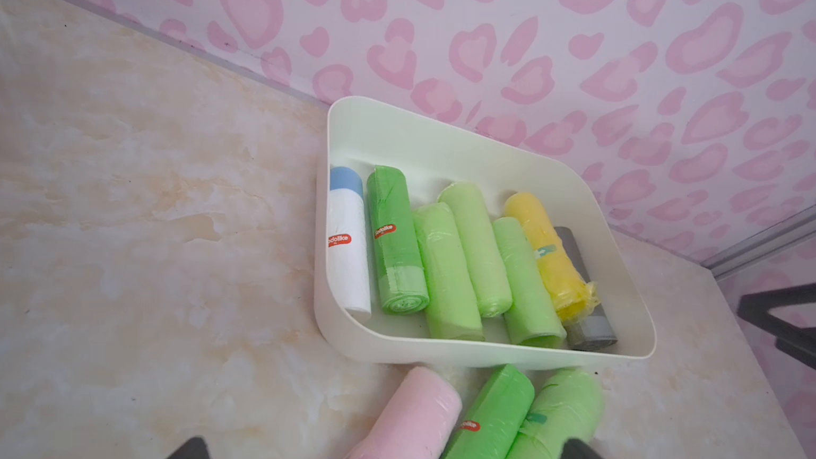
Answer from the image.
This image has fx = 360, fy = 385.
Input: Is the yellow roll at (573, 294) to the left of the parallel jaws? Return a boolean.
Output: false
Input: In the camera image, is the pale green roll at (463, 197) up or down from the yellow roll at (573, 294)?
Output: up
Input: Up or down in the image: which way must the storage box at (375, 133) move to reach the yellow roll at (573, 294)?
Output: down
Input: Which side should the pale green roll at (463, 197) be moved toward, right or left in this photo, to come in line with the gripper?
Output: left
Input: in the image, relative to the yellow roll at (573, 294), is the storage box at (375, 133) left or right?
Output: left
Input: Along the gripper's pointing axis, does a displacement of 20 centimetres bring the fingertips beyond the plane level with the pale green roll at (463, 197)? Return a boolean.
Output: false
